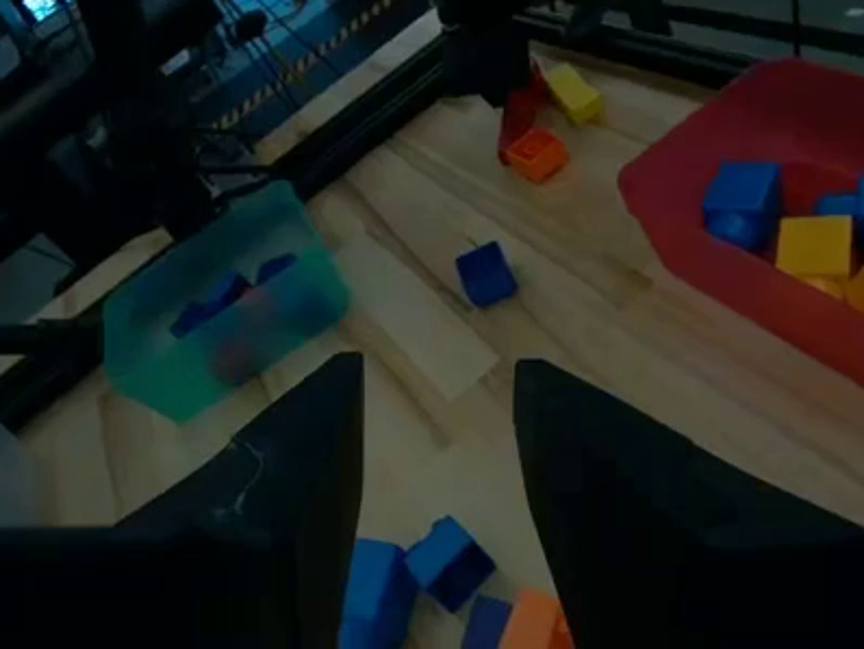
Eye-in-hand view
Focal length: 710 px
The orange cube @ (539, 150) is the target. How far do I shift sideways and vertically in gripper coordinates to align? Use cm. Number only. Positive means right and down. (+10.7, +5.1)
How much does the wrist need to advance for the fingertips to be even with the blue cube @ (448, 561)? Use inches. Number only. 6.2
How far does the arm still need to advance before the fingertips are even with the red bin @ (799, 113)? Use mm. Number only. 310
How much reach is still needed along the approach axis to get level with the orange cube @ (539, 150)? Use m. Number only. 0.422
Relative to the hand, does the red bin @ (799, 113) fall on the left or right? right
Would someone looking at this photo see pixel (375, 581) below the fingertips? yes
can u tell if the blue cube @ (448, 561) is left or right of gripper right
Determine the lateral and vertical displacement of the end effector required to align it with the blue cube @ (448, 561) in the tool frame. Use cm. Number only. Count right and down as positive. (+2.1, +18.7)
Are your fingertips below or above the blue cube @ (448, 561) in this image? above
